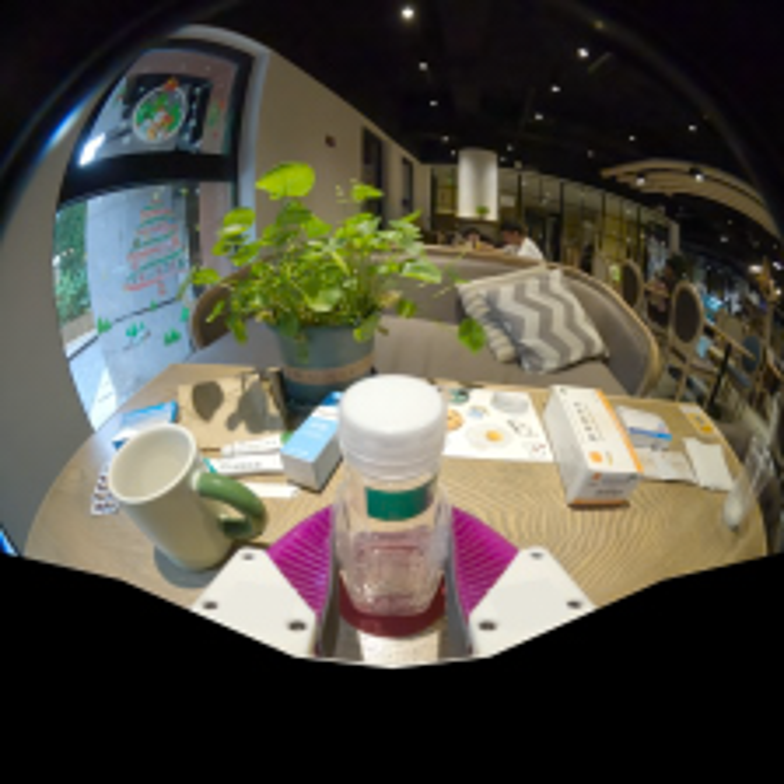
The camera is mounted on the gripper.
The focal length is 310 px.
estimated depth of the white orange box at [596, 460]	233 mm
